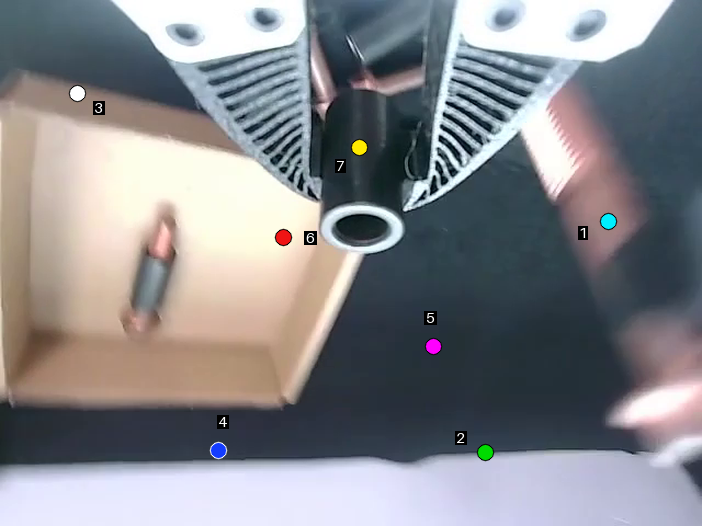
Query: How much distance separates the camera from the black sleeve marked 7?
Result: Roughly 4.5in.
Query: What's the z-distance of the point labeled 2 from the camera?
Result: Roughly 19.4in.
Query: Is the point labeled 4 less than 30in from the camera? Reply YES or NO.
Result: YES.
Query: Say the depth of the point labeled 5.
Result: Roughly 14.5in.
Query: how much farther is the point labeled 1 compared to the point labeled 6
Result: Roughly 2.4in.
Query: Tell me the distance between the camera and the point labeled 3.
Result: Roughly 7.3in.
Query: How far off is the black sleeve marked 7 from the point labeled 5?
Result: Roughly 10.8in.
